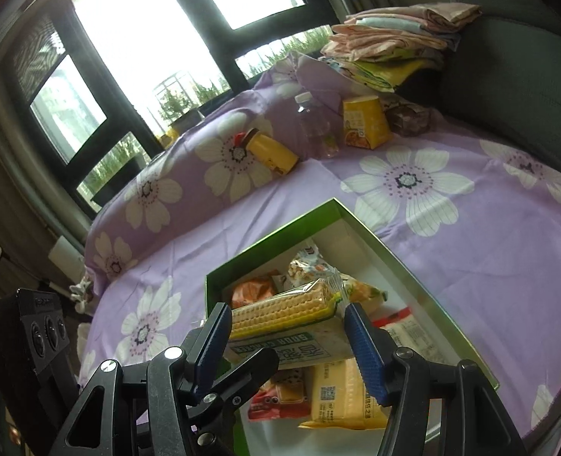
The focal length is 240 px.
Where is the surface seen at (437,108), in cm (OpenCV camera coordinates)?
(45.5, -36.6, 51.8)

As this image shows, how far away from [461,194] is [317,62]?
18.12 inches

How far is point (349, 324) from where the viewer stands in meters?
0.104

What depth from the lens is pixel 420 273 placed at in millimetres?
243

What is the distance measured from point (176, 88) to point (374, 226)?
132.8 centimetres

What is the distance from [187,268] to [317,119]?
1.492ft

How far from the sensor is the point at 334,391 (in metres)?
0.166

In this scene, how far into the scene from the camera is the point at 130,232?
0.663m

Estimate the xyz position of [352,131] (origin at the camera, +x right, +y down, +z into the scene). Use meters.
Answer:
(0.167, -0.230, 0.505)

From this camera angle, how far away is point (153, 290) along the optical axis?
492 millimetres

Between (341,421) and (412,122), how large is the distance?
22.58 inches

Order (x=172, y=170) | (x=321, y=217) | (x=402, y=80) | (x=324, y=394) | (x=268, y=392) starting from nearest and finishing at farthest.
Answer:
(x=324, y=394) → (x=268, y=392) → (x=321, y=217) → (x=402, y=80) → (x=172, y=170)

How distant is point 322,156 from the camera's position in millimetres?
548

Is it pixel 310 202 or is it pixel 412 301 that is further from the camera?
pixel 310 202

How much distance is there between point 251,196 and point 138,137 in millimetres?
1002

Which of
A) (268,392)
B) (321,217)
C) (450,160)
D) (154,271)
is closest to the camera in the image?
(268,392)

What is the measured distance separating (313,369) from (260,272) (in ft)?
0.518

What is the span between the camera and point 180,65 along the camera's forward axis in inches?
39.70

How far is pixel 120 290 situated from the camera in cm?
58.0

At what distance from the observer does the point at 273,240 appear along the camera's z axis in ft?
1.011

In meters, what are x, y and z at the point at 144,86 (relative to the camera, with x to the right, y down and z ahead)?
(-0.773, -0.820, 1.005)

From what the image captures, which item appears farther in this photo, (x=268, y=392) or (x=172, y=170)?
(x=172, y=170)

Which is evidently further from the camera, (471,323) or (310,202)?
(310,202)
